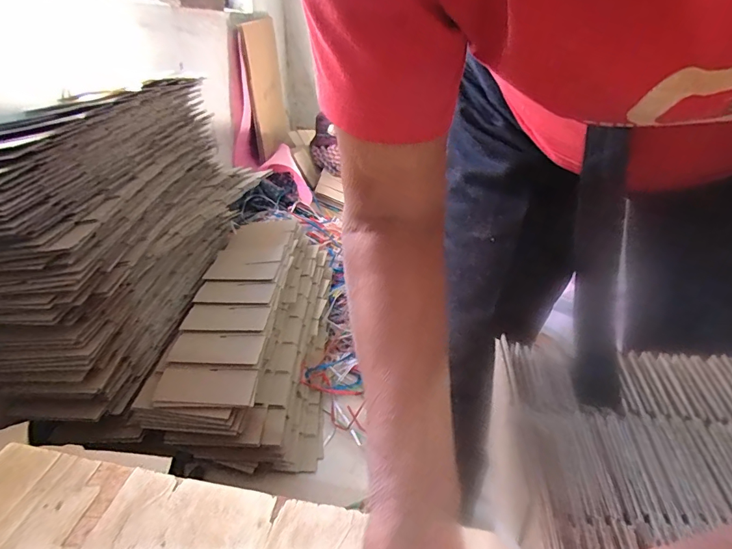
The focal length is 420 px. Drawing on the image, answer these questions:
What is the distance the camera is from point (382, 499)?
0.26 meters

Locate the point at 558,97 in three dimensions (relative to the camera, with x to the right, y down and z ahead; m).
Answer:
(0.102, -0.094, 0.221)

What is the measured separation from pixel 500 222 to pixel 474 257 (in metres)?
0.04

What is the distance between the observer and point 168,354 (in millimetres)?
816

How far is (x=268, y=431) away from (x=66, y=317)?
394mm

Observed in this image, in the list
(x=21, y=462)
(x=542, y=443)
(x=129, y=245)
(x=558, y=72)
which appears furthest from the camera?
(x=129, y=245)

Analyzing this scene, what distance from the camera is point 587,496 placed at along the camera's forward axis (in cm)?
27.2

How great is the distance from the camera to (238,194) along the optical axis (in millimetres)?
1091

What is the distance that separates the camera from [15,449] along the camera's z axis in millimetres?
443

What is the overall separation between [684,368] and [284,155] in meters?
1.82

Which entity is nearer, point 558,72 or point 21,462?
point 558,72

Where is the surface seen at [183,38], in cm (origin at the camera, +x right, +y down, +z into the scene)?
(-57.2, -73.7, 129.8)

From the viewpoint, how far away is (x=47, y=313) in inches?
23.41

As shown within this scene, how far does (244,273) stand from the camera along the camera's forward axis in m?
1.03

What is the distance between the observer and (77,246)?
0.57 m

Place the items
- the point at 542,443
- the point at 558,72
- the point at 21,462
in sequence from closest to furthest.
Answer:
1. the point at 558,72
2. the point at 542,443
3. the point at 21,462

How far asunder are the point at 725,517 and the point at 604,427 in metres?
0.08

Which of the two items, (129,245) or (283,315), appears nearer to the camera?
(129,245)

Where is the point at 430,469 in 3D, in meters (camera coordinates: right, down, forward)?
(0.042, 0.127, 0.271)

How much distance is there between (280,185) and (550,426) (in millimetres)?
1633

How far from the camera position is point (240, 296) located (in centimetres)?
96.5

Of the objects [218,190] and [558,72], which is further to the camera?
[218,190]

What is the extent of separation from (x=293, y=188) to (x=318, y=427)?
1.14 metres
